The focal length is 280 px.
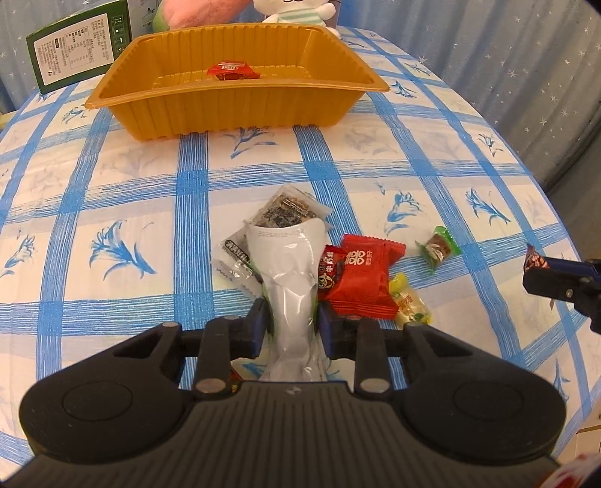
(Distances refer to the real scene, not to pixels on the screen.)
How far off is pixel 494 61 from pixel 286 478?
103.0cm

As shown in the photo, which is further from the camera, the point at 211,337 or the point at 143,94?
the point at 143,94

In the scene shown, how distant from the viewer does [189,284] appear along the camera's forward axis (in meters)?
0.18

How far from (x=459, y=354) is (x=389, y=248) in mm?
124

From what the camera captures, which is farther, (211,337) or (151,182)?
(151,182)

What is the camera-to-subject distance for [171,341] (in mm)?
83

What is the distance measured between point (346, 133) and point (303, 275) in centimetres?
19.7

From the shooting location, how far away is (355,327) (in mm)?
105

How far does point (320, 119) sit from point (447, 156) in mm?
161

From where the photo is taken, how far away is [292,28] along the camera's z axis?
31.3cm

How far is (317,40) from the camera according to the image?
31.9 cm

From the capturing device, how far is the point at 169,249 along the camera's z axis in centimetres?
18.8

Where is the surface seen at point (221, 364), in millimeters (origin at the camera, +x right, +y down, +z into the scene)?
(-20, 35, 70)

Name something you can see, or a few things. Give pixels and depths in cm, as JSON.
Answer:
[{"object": "white pouch", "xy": [287, 270], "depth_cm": 14.3}]

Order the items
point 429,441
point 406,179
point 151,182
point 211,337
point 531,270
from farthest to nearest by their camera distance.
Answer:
point 406,179, point 151,182, point 531,270, point 211,337, point 429,441

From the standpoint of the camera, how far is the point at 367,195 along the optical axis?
0.24 meters

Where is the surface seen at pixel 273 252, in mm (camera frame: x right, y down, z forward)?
(-10, 7, 146)

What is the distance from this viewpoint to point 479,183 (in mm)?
275
